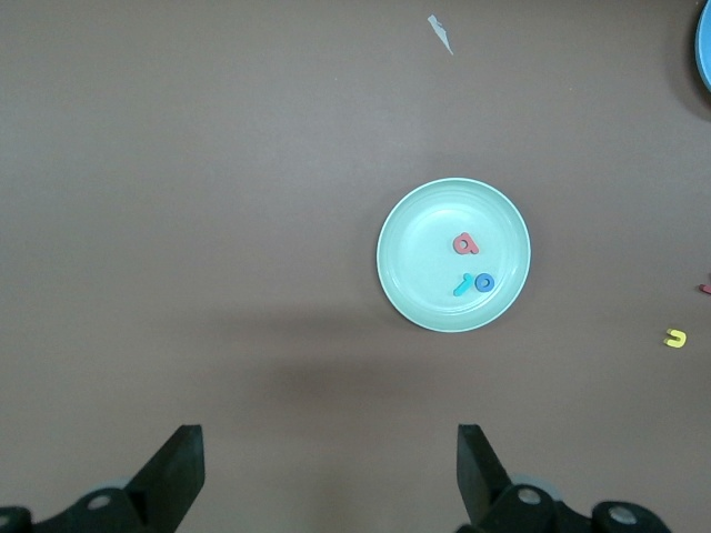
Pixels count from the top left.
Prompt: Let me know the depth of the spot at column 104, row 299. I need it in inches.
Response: 22.1 inches.

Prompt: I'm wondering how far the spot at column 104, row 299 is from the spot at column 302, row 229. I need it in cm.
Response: 27.7 centimetres.

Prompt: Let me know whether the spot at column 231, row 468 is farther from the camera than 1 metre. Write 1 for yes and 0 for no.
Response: 0

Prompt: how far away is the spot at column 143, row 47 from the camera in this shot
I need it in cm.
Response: 52.5 centimetres.

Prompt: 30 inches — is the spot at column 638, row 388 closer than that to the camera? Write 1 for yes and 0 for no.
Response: 1

